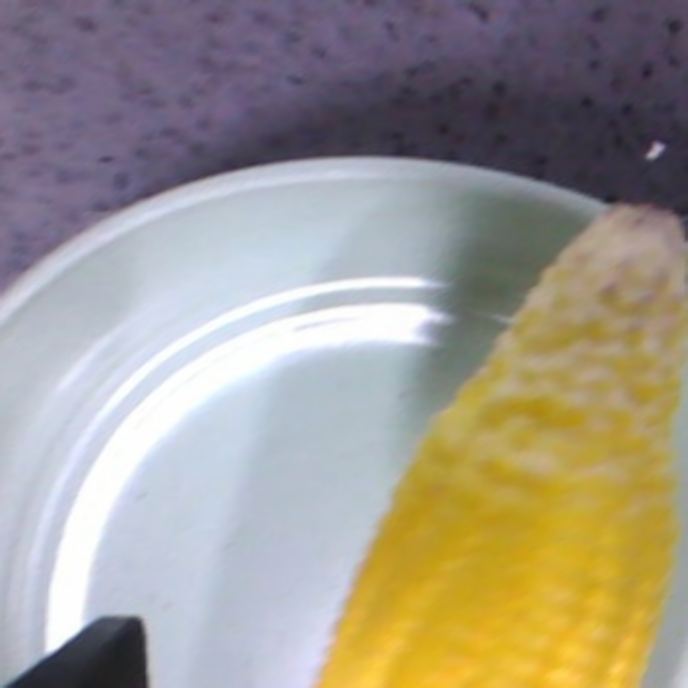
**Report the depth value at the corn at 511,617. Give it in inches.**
about 4.7 inches

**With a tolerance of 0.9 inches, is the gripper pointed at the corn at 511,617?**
yes

